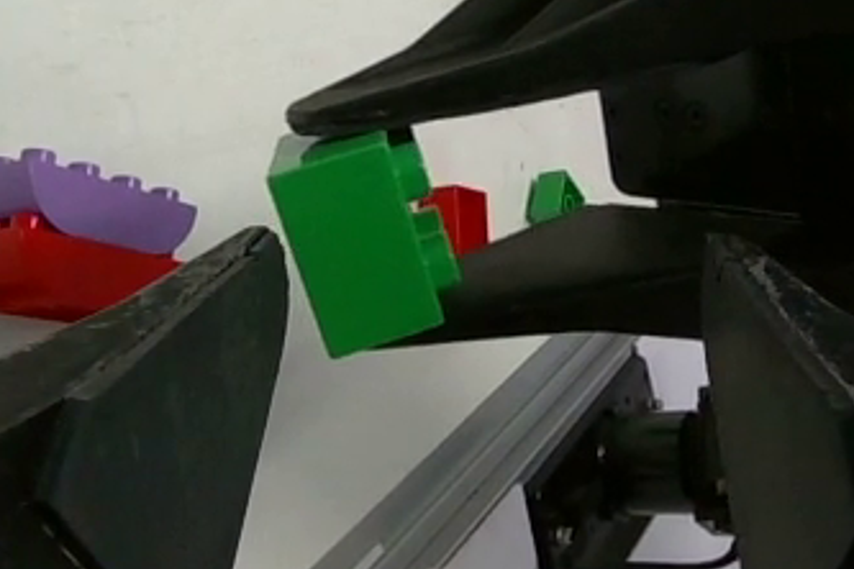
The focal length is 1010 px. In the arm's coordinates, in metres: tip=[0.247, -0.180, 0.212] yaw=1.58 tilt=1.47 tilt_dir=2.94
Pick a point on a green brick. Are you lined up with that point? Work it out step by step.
Green brick: at (373, 257)
Going straight down, the gripper lands at: (368, 273)
Error right in the image ~ 0.001 m
Error up in the image ~ 0.003 m
Image right, in the arm's axes = (cos(yaw), sin(yaw)) = (cos(1.58), sin(1.58)) = (-0.009, 1.000)
Image up, in the arm's axes = (-sin(yaw), cos(yaw)) = (-1.000, -0.009)
Move = error right * image right + error up * image up = 0.001 * (-0.009, 1.000) + 0.003 * (-1.000, -0.009) = (-0.003, 0.001) m
New position = tip + move = (0.247, -0.180) + (-0.003, 0.001) = (0.244, -0.179) m
Length of the move = sqrt((-0.003)**2 + 0.001**2) = 0.003 m
Lined up (within 0.02 m)? 0.003 < 0.02, so yes
